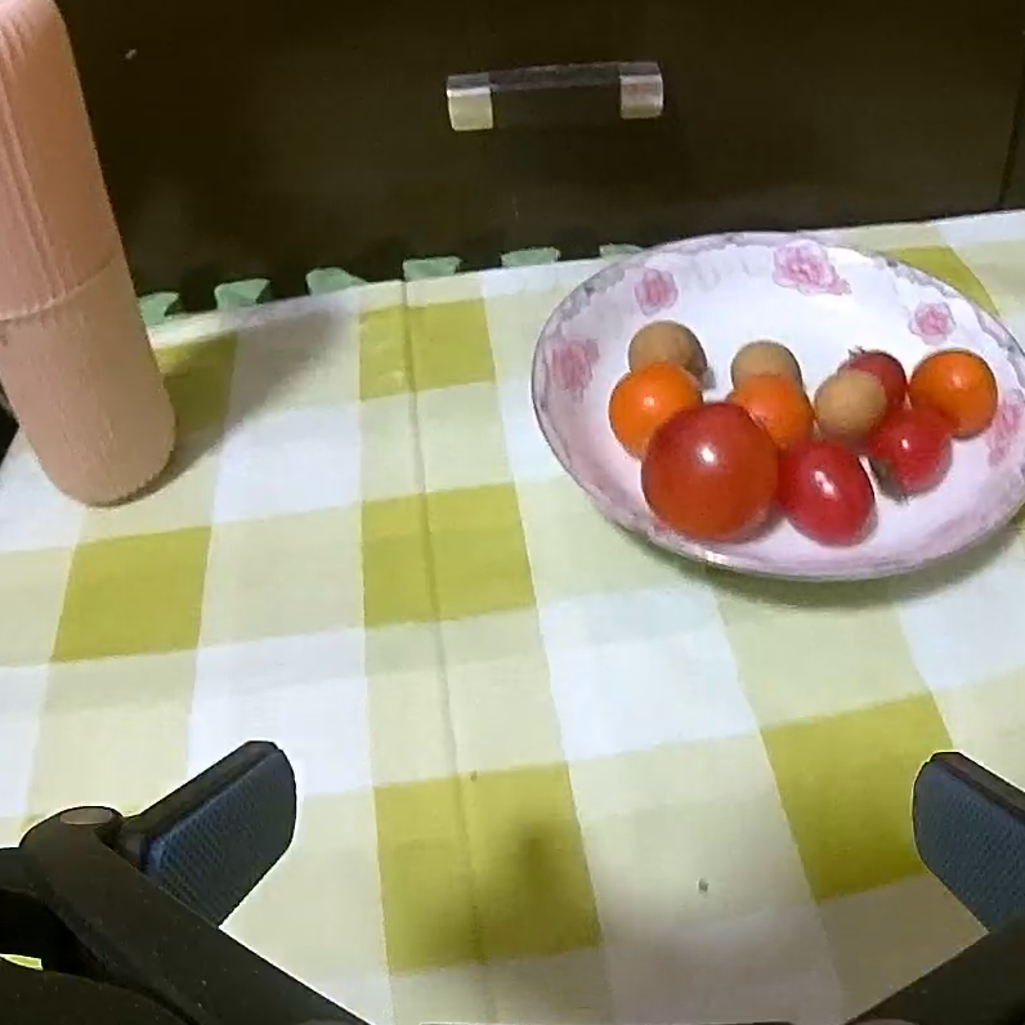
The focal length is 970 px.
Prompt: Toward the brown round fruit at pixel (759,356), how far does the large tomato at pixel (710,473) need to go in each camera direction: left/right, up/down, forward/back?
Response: Right 0.023m; up 0.045m; forward 0.053m.

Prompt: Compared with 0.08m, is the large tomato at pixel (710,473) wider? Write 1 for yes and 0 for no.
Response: 0

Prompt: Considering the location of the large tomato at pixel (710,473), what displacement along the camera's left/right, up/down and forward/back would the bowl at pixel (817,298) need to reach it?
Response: Left 0.054m; down 0.078m; back 0.095m.

